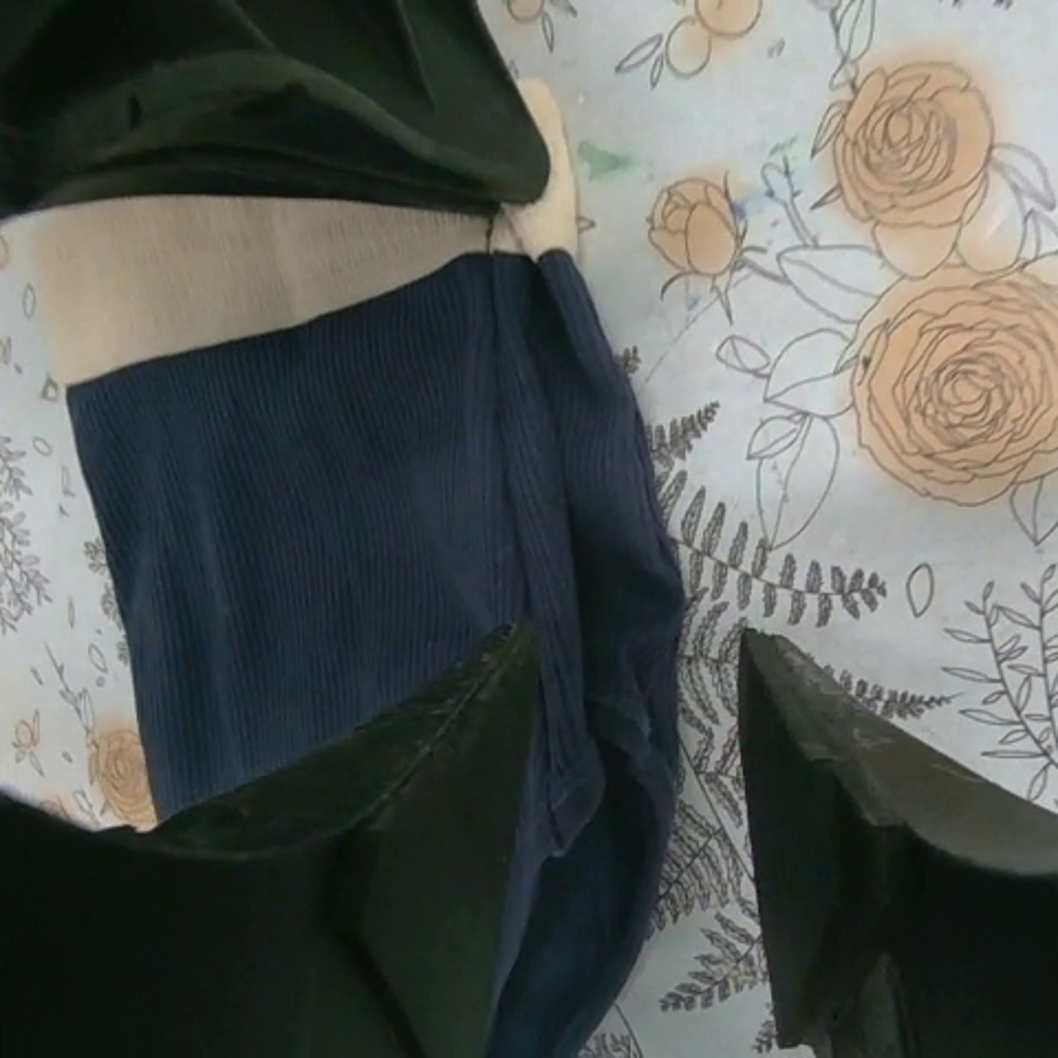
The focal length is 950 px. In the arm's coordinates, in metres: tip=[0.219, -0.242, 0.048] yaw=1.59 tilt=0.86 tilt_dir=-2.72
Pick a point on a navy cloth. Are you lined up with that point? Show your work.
Navy cloth: at (369, 472)
Spot straight below the gripper: (714, 618)
Offset right in the picture ≈ -0.076 m
Offset up in the picture ≈ 0.027 m
Picture right, in the arm's axes = (cos(yaw), sin(yaw)) = (cos(1.59), sin(1.59)) = (-0.019, 1.000)
Picture up, in the arm's axes = (-sin(yaw), cos(yaw)) = (-1.000, -0.019)
Move = offset right × picture right + offset up × picture up = -0.076 × (-0.019, 1.000) + 0.027 × (-1.000, -0.019) = (-0.026, -0.077) m
New position = tip + move = (0.219, -0.242) + (-0.026, -0.077) = (0.193, -0.319) m
Length of the move = √((-0.026)² + (-0.077)²) = 0.081 m
Lined up (within 0.02 m)? 0.081 ≥ 0.02, so no
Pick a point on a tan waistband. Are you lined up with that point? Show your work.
Tan waistband: at (175, 274)
Spot straight below the gripper: (714, 618)
Offset right in the picture ≈ -0.122 m
Offset up in the picture ≈ 0.071 m
Picture right, in the arm's axes = (cos(yaw), sin(yaw)) = (cos(1.59), sin(1.59)) = (-0.019, 1.000)
Picture up, in the arm's axes = (-sin(yaw), cos(yaw)) = (-1.000, -0.019)
Move = offset right × picture right + offset up × picture up = -0.122 × (-0.019, 1.000) + 0.071 × (-1.000, -0.019) = (-0.069, -0.123) m
New position = tip + move = (0.219, -0.242) + (-0.069, -0.123) = (0.150, -0.365) m
Length of the move = √((-0.069)² + (-0.123)²) = 0.141 m
Lined up (within 0.02 m)? 0.141 ≥ 0.02, so no
